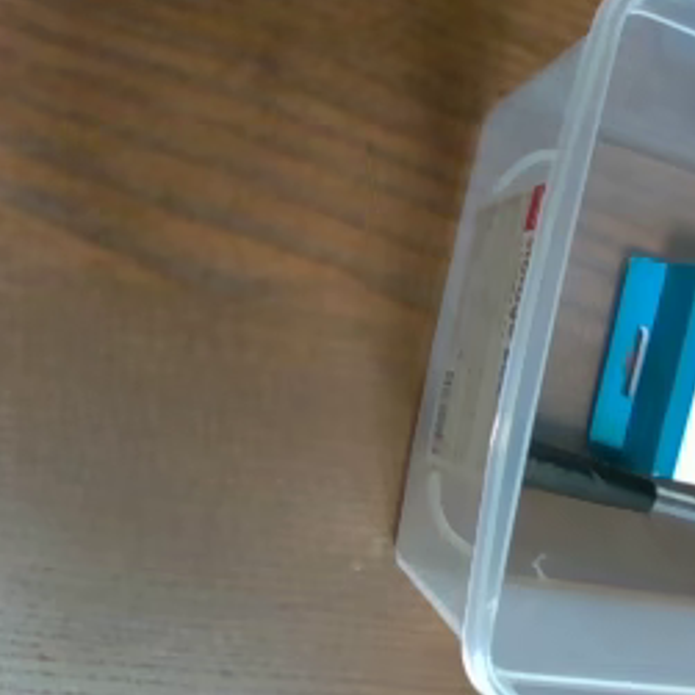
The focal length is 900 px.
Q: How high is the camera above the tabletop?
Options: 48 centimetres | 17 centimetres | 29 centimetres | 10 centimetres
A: 29 centimetres
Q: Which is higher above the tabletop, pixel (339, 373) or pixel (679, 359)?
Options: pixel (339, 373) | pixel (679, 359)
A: pixel (679, 359)
